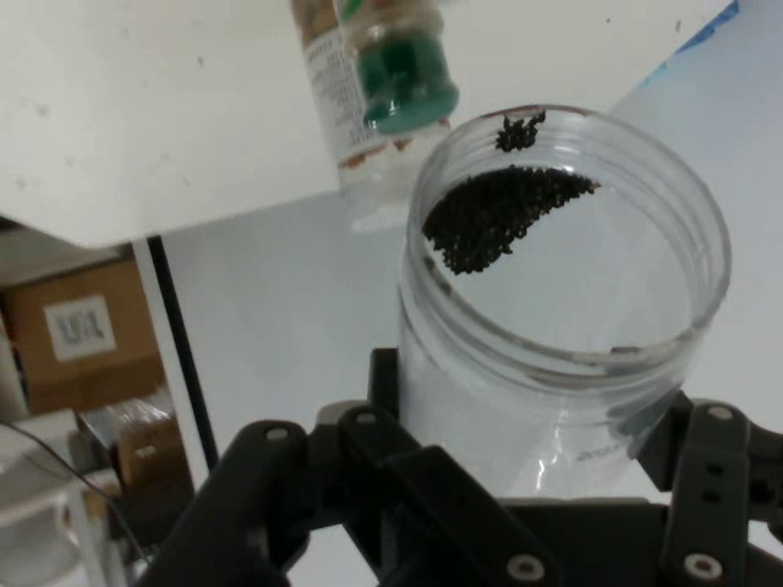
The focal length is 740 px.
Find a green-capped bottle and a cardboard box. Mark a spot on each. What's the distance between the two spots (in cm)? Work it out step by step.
Green-capped bottle: pixel (392, 86), depth ≈ 25.8 cm
Cardboard box: pixel (74, 330), depth ≈ 127.2 cm
Gap across the image ≈ 56.0 cm
Depth gap = 127.2 - 25.8 = 101.4 cm
Distance = √(gap across the image² + depth gap²) = √(56.0² + 101.4²) = 115.8 cm
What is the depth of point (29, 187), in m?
0.55
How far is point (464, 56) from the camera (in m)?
0.53
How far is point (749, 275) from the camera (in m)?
0.96
